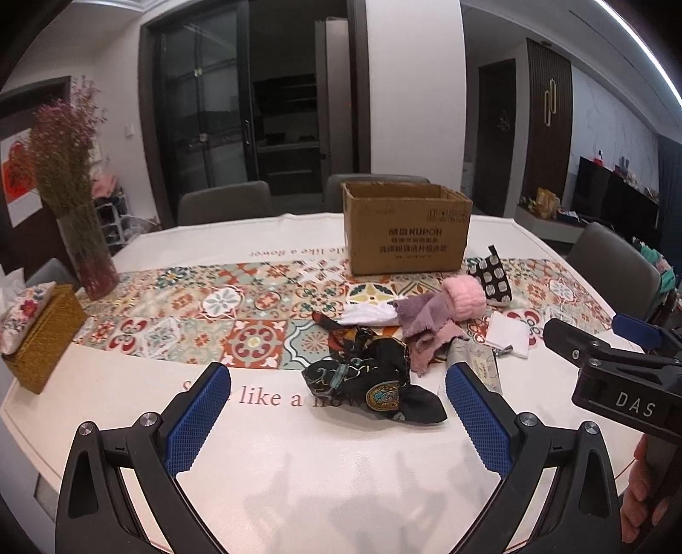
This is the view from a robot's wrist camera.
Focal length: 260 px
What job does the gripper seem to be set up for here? It seems to be set up to sort or pack the pile of soft items on the table, perhaps into the cardboard box.
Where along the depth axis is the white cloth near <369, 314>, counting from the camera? 39.9 cm
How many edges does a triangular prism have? Nine edges
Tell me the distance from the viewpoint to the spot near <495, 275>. 40.3 cm
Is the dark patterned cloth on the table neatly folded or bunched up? It is bunched up in a loose heap.
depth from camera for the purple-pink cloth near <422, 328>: 31.9 cm
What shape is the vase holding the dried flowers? Tall and roughly cylindrical
